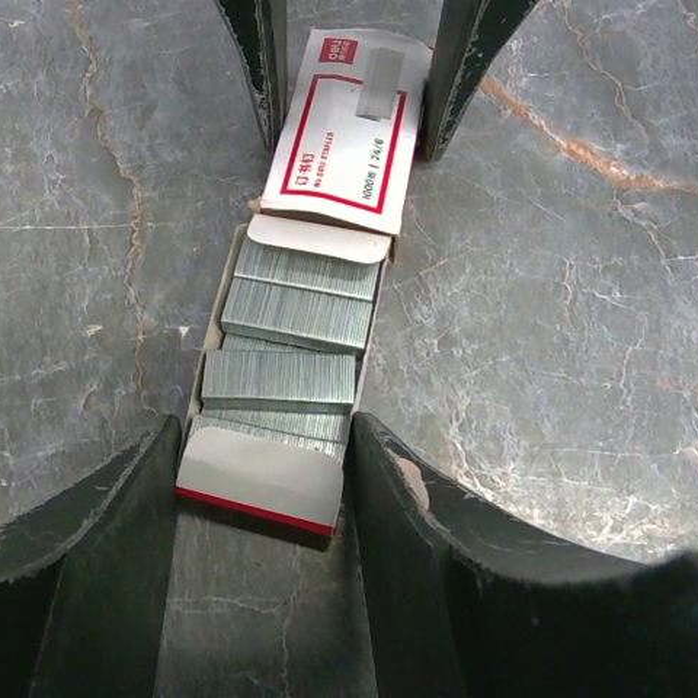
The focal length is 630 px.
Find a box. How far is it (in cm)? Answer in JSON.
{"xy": [342, 163], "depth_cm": 16.3}
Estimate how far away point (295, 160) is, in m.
0.164
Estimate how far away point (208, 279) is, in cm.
17.1
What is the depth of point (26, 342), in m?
0.165
